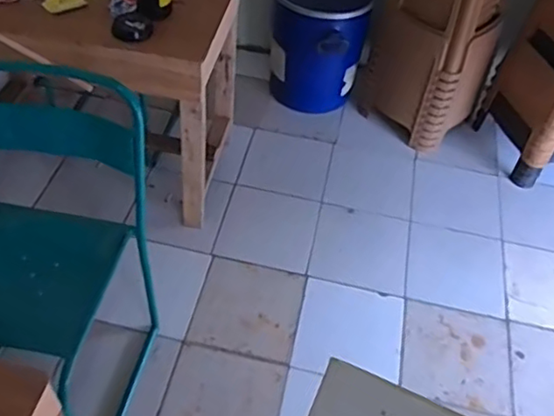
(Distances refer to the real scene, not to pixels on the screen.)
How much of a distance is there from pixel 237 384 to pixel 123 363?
30.2 centimetres

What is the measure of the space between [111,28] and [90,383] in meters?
0.897

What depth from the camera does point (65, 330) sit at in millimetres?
1349

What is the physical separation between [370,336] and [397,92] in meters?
0.877

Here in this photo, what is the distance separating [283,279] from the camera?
1.847 m

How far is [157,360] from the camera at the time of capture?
1.638 meters

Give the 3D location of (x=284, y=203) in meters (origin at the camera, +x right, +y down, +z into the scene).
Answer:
(0.025, -0.020, 2.052)

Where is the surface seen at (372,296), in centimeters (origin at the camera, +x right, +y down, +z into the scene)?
(27.8, 25.3, 182.1)

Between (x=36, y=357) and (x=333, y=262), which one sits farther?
(x=333, y=262)

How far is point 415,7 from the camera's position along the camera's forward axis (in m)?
1.909

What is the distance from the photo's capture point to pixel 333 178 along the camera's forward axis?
6.923 feet

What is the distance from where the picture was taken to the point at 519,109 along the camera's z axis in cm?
199.6

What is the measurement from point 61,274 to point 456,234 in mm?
1226

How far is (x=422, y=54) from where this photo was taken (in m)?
1.974

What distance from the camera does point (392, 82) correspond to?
2.124m

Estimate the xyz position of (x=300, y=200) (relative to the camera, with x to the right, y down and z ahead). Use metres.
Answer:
(0.078, -0.029, 2.055)

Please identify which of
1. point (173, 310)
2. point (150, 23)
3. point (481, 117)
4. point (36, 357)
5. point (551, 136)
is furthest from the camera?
point (481, 117)

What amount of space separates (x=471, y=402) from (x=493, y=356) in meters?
0.146

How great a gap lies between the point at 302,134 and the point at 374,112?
1.017ft

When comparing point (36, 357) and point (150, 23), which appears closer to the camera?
point (36, 357)

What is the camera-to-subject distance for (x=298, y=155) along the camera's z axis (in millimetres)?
2148

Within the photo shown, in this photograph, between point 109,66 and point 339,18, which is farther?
point 339,18

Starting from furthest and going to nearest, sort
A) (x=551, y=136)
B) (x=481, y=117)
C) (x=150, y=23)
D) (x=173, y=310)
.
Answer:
(x=481, y=117) → (x=551, y=136) → (x=173, y=310) → (x=150, y=23)
